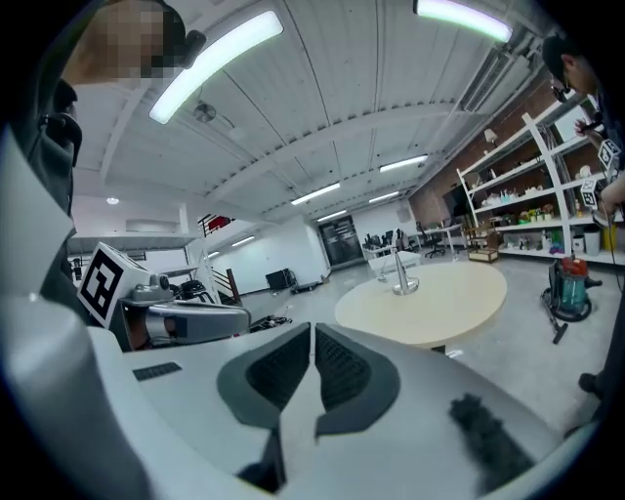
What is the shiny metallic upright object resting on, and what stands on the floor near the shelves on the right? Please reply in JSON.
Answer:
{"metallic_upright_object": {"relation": "on", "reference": "round table"}, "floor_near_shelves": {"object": "vacuum cleaner with a red top", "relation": "next to", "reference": "white shelves"}}
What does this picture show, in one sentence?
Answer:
It shows a fisheye view over a dark two-jawed gripper towards a round table in a spacious room with shelves, ceiling lights and people at the edges.
How far is the spot at pixel (340, 178) beyond the spot at pixel (329, 135) as seen from the camera? Use metres. Answer in JSON.
Answer:
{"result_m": 2.03}
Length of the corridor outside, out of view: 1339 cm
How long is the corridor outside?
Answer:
The corridor outside is 1339 cm long.
Give me the range from the camera to the lamp at (401, 272). Use metres. Answer in JSON.
Answer:
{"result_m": 0.80}
Please compare the spot at pixel (229, 296) and the spot at pixel (409, 316) and say which is nearer to the camera. Answer in JSON.
Answer:
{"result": "spot at pixel (409, 316)"}
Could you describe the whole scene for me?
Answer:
This is a wide fisheye view of a large workshop-like room with a white ceiling, long bright lights and a pale floor. Dark gripper jaws fill the near foreground, with a round light-coloured table just beyond them. White shelves full of assorted items line the right side, and people are partly visible at the left and right edges.
